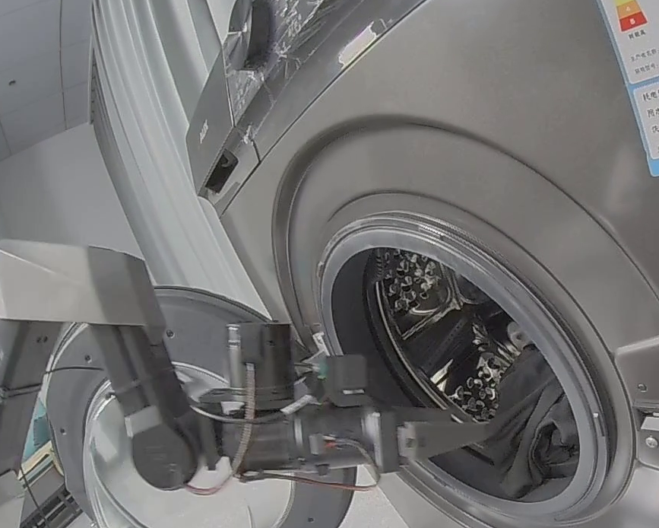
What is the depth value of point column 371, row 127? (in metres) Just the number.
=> 0.255
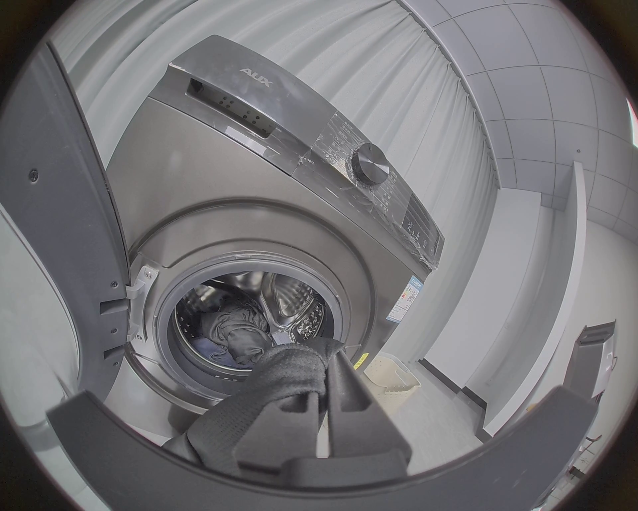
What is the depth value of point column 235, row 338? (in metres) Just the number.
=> 0.371
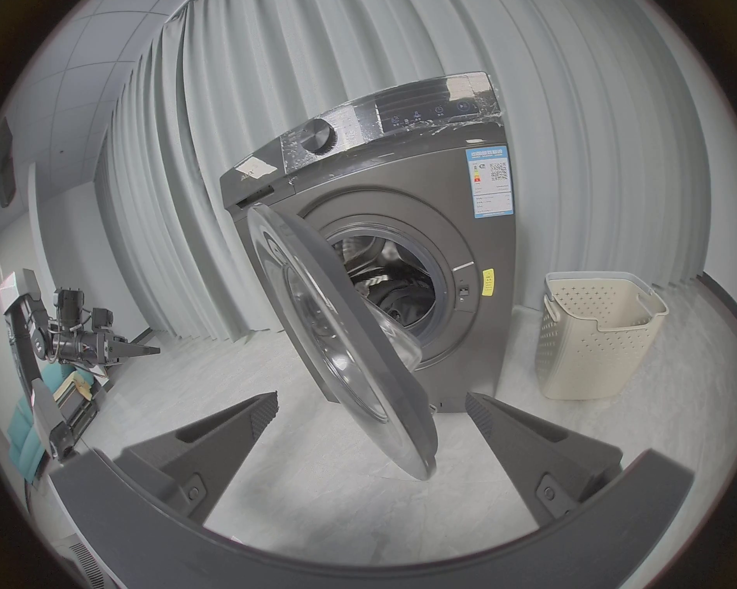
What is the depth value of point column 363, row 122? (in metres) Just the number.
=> 0.259
